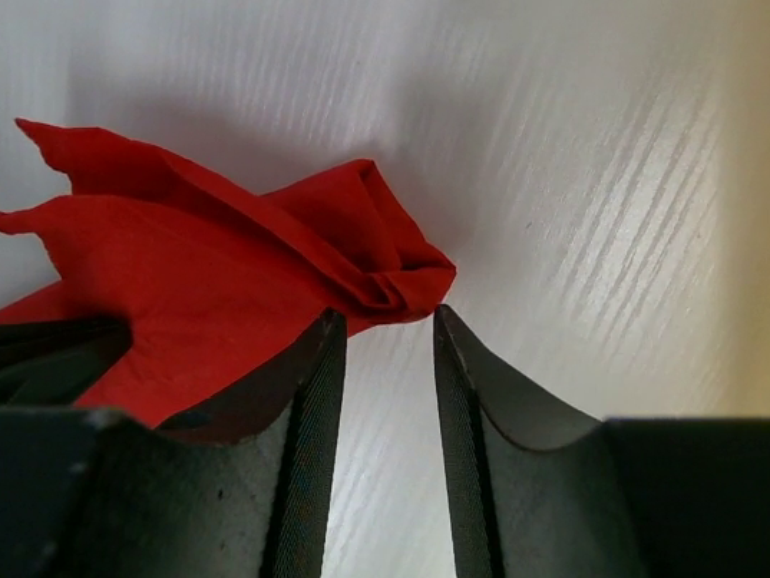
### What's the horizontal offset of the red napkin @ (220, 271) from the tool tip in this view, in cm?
left by 5.3 cm

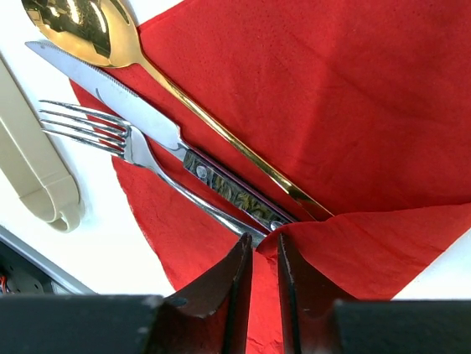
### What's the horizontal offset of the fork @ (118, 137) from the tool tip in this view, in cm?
left by 8.3 cm

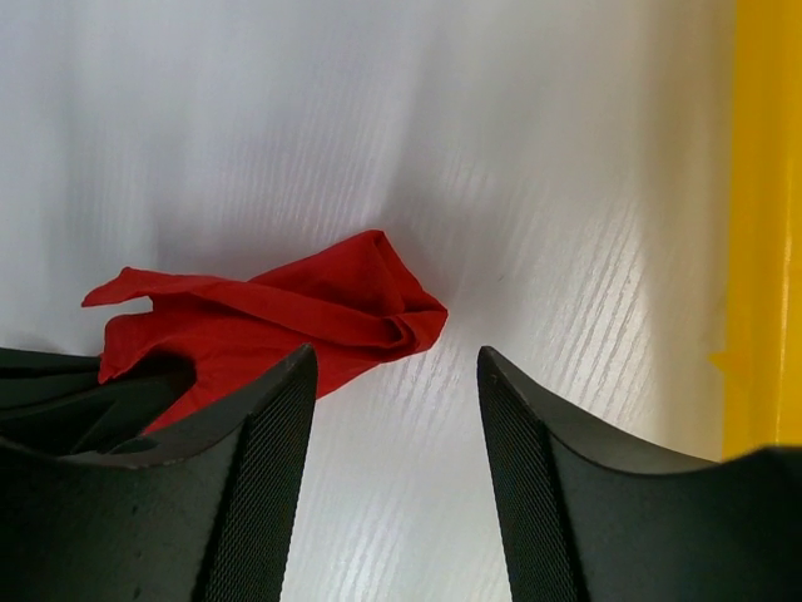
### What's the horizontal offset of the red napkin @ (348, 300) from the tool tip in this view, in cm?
left by 1.8 cm

